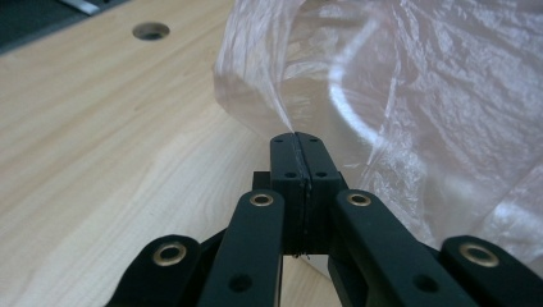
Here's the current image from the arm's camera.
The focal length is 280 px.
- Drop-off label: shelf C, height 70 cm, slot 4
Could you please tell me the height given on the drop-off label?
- It is 70 cm.
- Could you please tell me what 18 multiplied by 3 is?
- 18 multiplied by 3 is 54.
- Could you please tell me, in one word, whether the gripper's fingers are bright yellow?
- Black
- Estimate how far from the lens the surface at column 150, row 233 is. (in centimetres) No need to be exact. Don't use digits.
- twenty-two centimetres
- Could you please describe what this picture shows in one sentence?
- A dark robotic gripper is closed at the edge of a thin, translucent plastic bag over a light wood-grain surface with a round hole in it.
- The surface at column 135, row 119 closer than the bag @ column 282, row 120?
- nope
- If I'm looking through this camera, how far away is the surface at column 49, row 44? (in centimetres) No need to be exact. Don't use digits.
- thirty-four centimetres
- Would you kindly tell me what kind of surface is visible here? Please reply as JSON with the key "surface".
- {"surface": "light wood-grain tabletop"}
